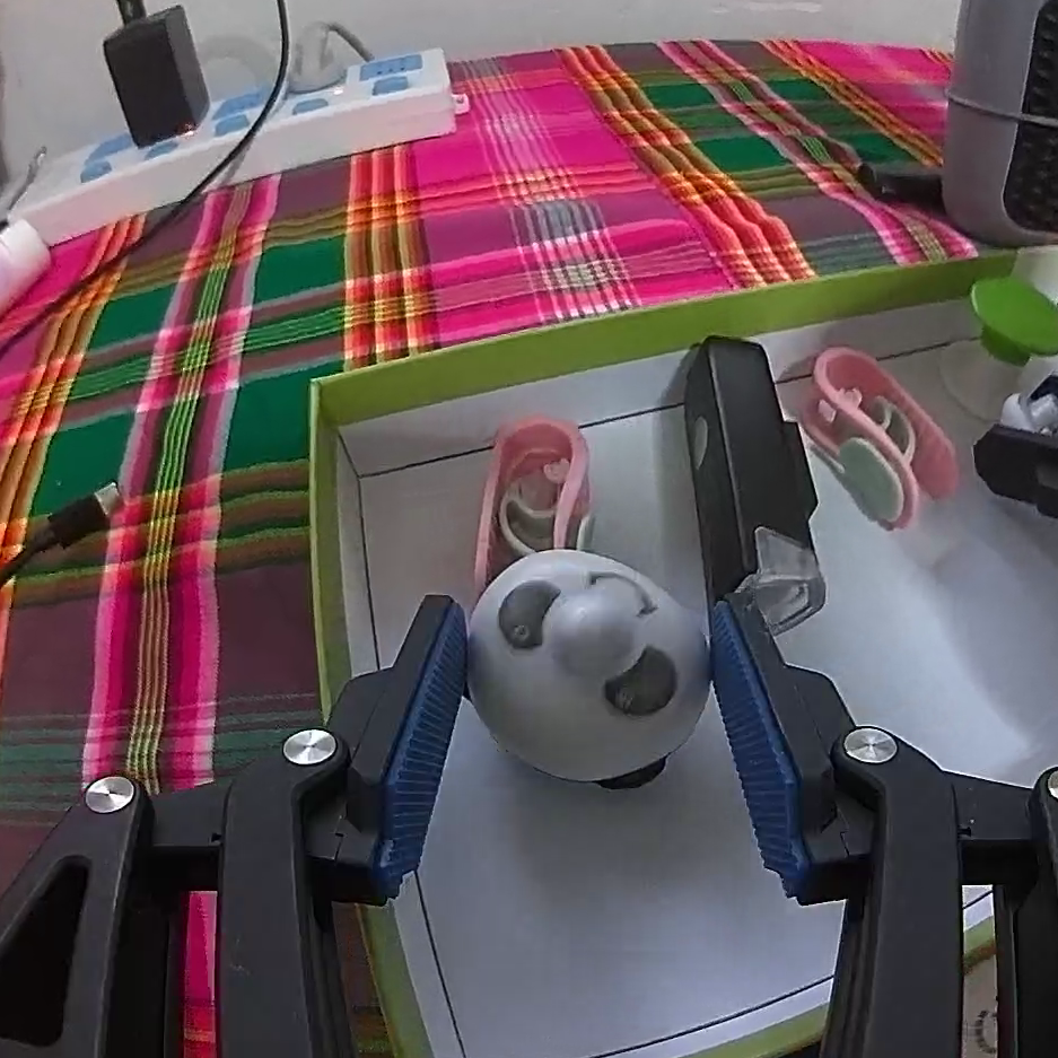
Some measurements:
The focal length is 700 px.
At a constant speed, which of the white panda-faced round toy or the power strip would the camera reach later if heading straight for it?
the power strip
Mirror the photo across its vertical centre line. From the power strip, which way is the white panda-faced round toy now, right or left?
left
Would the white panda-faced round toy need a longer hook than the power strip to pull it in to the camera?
no
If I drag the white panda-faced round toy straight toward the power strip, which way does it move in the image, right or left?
left
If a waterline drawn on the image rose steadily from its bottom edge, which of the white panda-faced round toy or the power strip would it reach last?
the power strip
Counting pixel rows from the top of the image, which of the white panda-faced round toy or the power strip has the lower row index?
the power strip
